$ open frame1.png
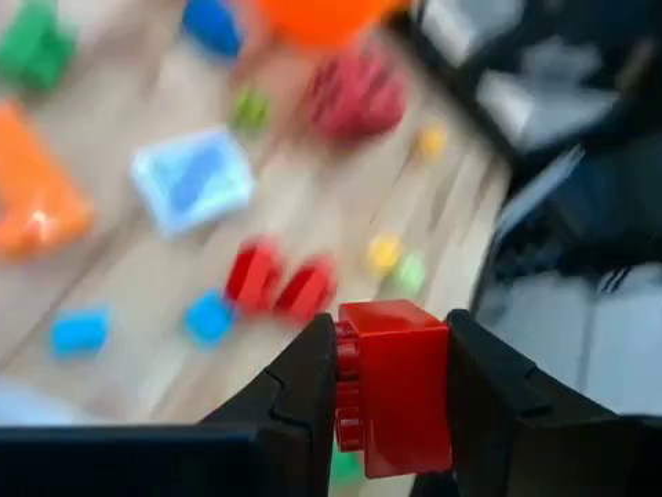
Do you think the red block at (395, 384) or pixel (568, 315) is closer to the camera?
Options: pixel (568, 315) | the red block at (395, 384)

the red block at (395, 384)

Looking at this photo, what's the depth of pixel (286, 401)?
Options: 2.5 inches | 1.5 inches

2.5 inches

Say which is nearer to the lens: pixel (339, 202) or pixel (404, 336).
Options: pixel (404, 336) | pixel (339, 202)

pixel (404, 336)

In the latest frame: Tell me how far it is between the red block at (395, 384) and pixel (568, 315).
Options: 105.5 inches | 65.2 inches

105.5 inches

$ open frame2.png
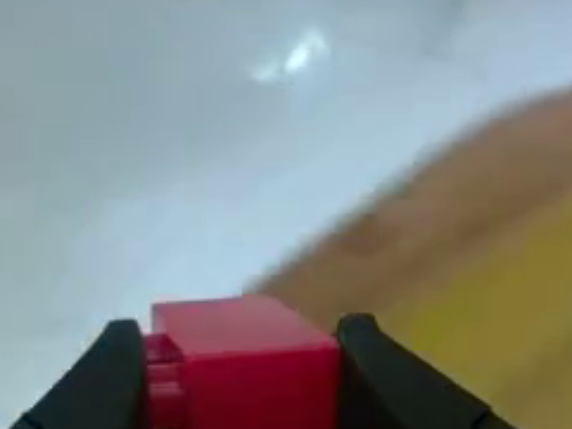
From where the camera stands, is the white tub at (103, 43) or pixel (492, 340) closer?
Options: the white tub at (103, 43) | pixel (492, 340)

the white tub at (103, 43)

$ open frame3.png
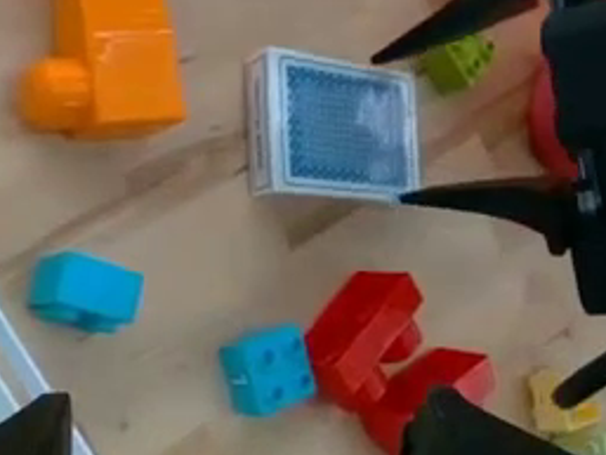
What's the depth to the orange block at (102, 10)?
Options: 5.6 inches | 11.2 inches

11.2 inches

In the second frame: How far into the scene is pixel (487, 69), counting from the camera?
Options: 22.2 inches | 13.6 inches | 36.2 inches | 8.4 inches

8.4 inches

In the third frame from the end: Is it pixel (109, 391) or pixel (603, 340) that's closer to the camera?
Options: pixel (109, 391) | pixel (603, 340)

pixel (109, 391)

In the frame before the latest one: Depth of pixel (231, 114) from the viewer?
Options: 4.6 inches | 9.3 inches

9.3 inches

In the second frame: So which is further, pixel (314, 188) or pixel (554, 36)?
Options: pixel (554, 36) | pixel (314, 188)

pixel (314, 188)

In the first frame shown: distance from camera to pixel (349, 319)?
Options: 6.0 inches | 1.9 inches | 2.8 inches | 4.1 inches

4.1 inches

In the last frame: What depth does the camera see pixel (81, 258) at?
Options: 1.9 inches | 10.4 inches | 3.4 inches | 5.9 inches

10.4 inches

